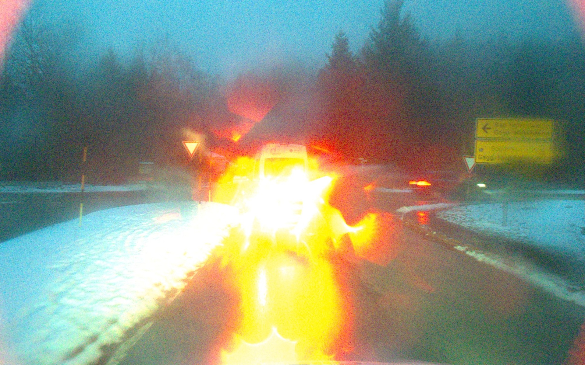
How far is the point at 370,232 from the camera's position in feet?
45.9

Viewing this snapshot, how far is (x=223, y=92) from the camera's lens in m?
23.2

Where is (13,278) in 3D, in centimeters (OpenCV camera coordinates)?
(-353, 118, 613)

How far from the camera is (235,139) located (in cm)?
2355

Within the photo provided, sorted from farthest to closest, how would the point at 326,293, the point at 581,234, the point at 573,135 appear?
1. the point at 581,234
2. the point at 573,135
3. the point at 326,293

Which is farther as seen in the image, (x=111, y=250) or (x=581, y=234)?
(x=581, y=234)

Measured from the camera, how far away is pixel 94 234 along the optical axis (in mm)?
10525

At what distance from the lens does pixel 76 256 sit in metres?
7.75

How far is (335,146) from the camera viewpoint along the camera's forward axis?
198 ft

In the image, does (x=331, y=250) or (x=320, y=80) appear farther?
(x=320, y=80)

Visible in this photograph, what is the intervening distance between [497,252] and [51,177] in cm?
3871

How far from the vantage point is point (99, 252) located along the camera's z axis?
824 centimetres

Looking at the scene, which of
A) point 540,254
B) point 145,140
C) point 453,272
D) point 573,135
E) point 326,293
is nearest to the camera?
point 326,293

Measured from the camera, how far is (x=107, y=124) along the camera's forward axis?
46362 mm

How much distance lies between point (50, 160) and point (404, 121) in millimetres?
35160

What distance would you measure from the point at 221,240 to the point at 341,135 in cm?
4826

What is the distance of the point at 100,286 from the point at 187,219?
8.45 m

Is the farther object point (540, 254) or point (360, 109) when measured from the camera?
point (360, 109)

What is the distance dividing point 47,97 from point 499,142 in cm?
3628

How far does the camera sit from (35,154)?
129 feet

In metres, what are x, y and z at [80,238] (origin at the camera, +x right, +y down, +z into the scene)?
(-4.39, 1.14, 9.98)

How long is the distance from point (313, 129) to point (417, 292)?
182 ft

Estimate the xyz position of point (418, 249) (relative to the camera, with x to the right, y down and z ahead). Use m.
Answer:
(2.70, 1.48, 10.97)
